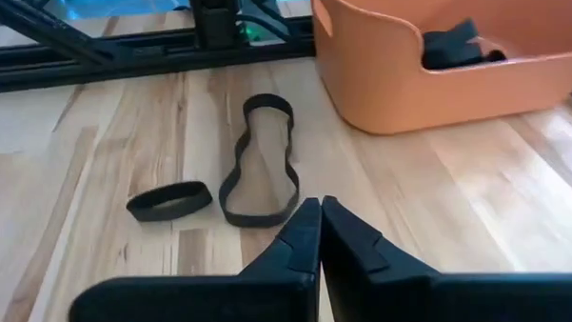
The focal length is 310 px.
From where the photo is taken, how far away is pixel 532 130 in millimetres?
286

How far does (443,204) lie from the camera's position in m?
0.237

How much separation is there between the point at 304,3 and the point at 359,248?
1.617 ft

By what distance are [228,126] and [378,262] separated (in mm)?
261

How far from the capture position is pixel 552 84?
265 millimetres

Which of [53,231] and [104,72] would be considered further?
[104,72]

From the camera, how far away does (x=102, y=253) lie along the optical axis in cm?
22.0

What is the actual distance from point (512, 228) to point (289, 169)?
17.1cm

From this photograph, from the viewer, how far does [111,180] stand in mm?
264

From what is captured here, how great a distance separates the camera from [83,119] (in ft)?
1.051

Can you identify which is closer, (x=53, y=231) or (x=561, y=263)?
(x=561, y=263)

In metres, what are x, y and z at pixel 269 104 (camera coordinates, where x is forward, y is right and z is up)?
(0.321, -0.017, 0.059)

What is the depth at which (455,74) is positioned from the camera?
8.91 inches

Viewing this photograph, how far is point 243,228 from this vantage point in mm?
230

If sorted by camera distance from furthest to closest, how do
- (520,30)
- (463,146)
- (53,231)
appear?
(520,30)
(463,146)
(53,231)

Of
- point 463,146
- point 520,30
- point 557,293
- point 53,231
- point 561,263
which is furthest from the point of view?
point 520,30

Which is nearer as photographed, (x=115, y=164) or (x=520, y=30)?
(x=115, y=164)

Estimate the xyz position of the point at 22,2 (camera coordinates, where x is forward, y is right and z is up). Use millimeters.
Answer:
(309, -262, 157)

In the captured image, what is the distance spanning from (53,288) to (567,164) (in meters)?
0.406

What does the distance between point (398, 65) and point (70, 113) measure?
0.326 meters

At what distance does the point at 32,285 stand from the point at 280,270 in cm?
23.0

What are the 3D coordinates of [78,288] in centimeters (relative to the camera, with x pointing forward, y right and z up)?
(20.4, -13.6, -8.3)

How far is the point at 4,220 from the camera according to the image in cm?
24.1
